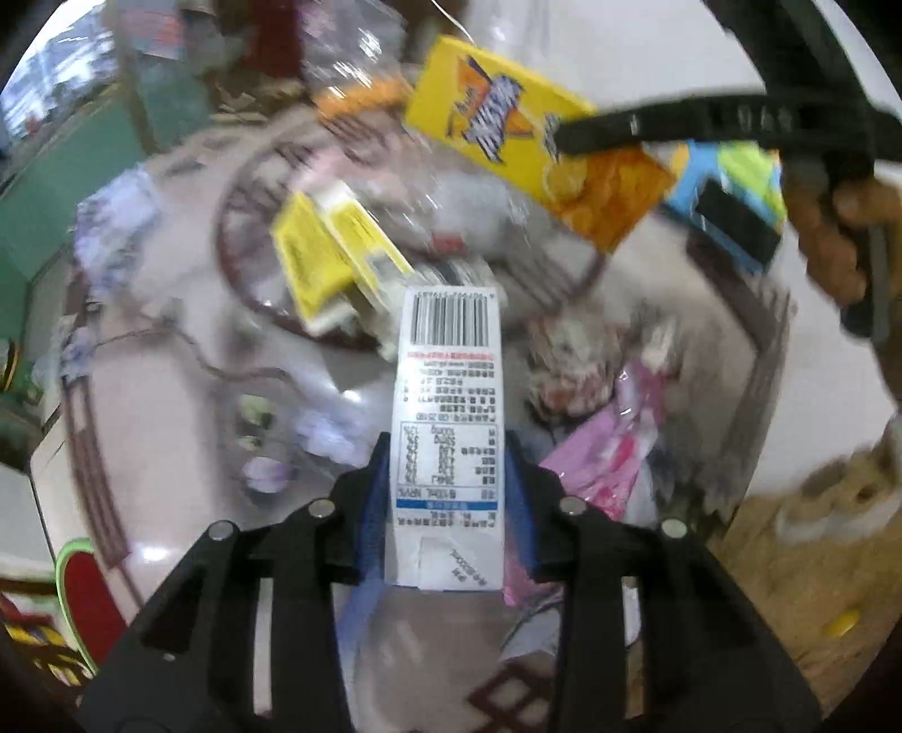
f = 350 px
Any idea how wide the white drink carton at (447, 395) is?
~1.4 inches
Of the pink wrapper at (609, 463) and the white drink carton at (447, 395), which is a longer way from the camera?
the pink wrapper
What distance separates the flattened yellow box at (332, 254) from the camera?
~7.4 inches
